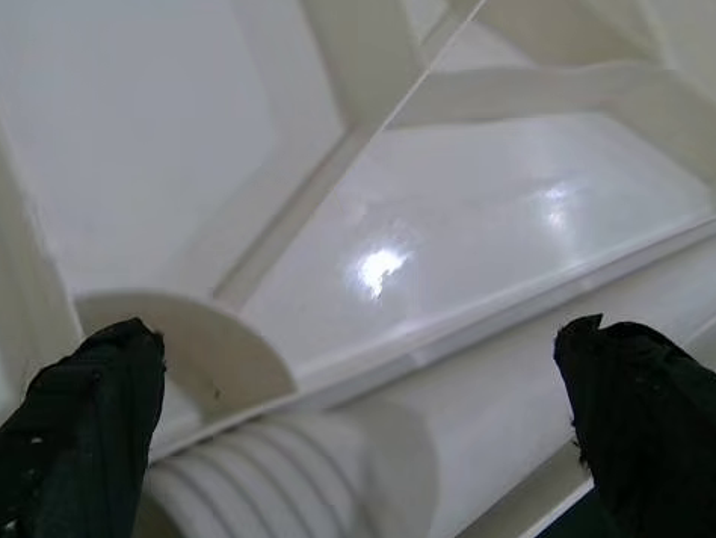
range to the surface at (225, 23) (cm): 15.9
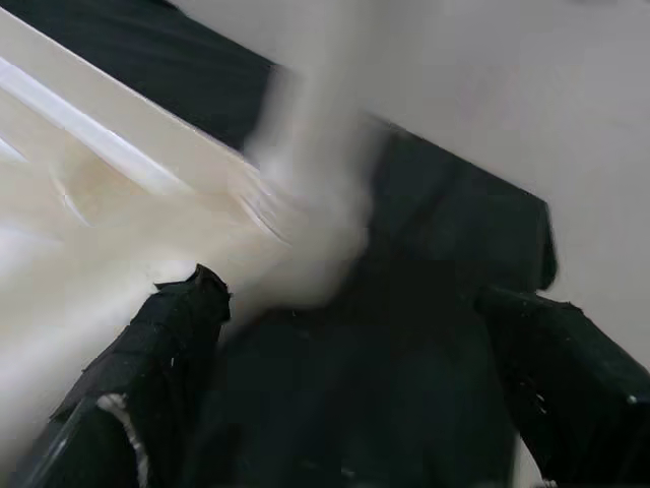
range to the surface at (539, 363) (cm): 7.7
